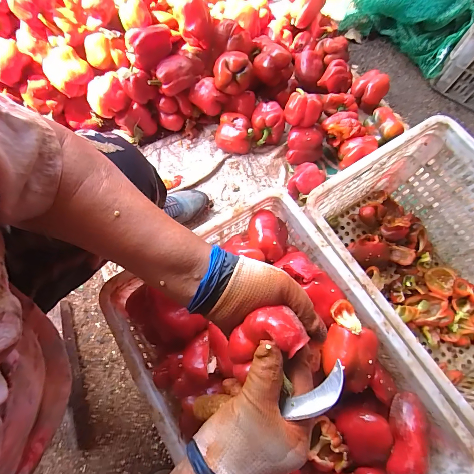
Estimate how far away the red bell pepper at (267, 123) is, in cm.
85.3
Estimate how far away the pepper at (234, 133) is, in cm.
85.2
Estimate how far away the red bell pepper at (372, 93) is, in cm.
90.5
